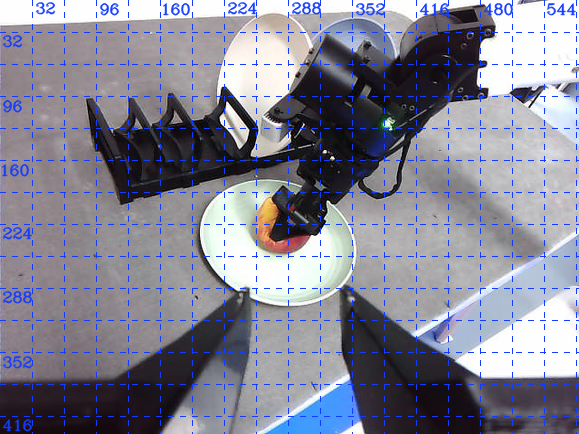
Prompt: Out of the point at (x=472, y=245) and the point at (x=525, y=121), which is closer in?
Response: the point at (x=472, y=245)

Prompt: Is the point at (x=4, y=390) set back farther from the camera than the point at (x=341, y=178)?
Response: no

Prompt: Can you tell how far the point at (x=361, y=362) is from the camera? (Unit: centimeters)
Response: 11 cm

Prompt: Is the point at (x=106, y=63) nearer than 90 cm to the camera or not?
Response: yes

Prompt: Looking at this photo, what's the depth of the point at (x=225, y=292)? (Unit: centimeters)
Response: 48 cm

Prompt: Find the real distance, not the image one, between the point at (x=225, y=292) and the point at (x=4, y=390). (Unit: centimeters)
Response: 43 cm

